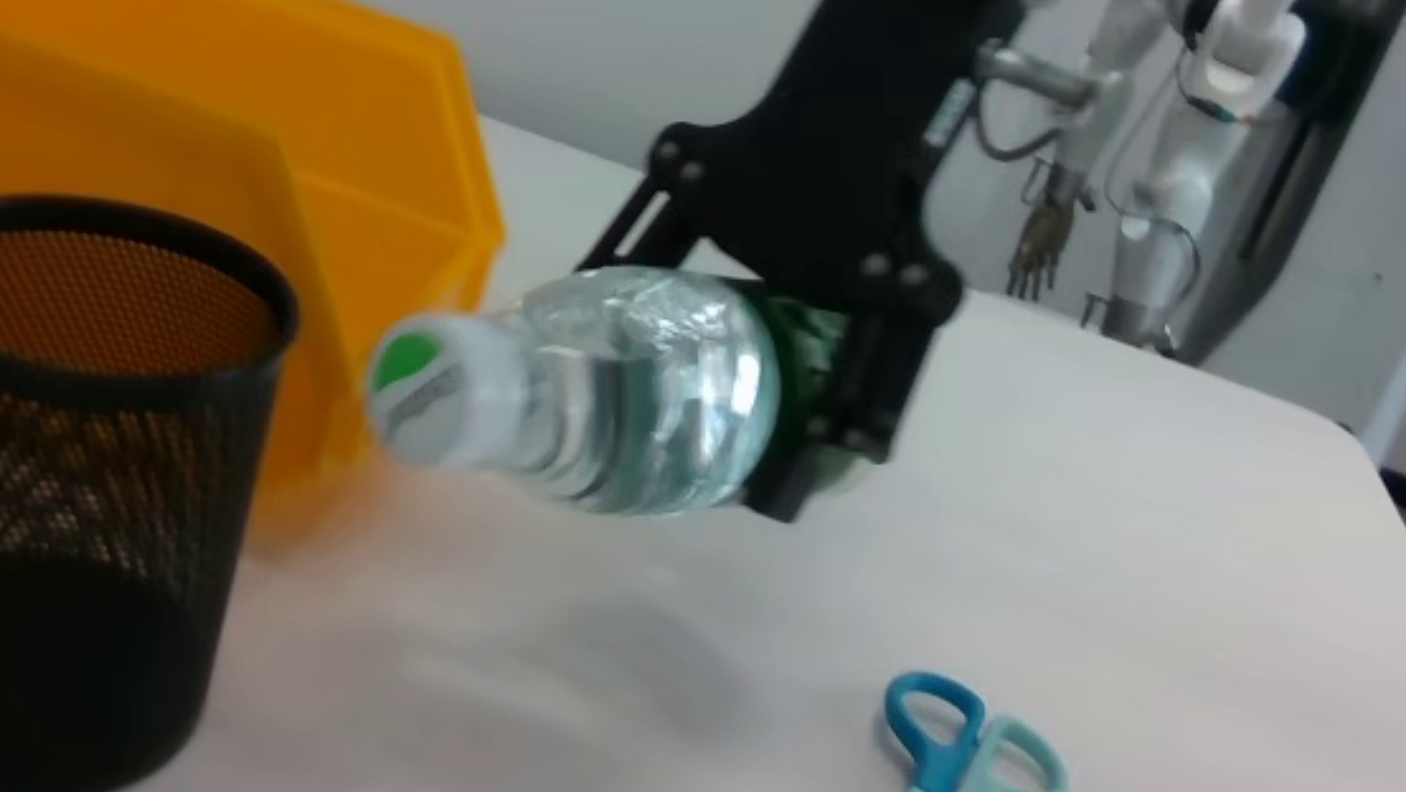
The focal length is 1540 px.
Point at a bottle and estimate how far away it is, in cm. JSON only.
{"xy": [590, 387], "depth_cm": 34.2}
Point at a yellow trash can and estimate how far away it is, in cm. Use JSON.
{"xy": [123, 92], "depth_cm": 39.2}
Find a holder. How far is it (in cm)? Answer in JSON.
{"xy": [44, 526], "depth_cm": 30.4}
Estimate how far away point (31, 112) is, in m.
0.402
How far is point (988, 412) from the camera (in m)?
0.667
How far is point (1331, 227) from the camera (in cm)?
198.6
